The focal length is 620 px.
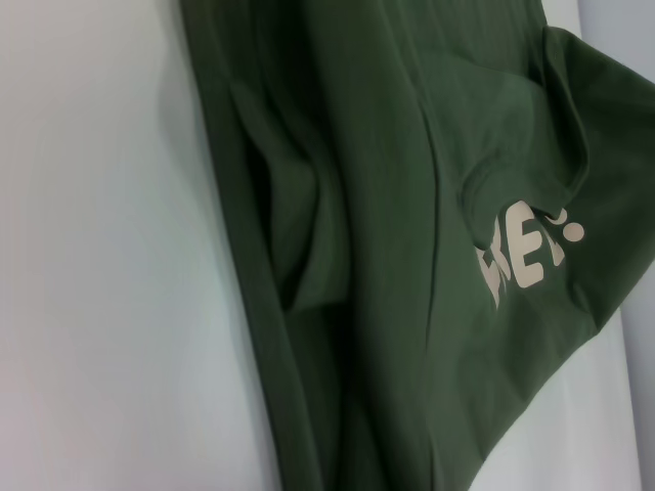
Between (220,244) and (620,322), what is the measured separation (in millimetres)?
730

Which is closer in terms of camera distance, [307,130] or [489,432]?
[307,130]

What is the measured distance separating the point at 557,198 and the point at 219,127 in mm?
368

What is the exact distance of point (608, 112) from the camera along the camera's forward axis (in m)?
0.524

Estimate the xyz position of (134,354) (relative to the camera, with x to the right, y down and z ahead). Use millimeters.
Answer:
(-40, 23, 135)

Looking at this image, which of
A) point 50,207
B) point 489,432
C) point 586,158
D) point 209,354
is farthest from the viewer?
point 586,158

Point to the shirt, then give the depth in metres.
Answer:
(389, 205), 0.172 metres

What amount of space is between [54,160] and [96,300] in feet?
0.096

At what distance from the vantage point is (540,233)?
437 mm

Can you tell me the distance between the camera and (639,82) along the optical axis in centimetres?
51.4

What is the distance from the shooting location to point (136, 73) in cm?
14.6

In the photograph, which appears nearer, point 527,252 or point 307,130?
point 307,130

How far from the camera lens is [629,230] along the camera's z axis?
0.481 m

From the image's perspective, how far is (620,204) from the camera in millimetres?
487

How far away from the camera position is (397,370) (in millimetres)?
178

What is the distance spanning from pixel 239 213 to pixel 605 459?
52.8 cm

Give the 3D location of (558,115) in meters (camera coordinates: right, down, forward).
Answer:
(0.192, -0.109, 0.507)

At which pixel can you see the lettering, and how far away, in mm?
[522, 257], 403 mm

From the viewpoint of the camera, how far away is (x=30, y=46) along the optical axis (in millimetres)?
123
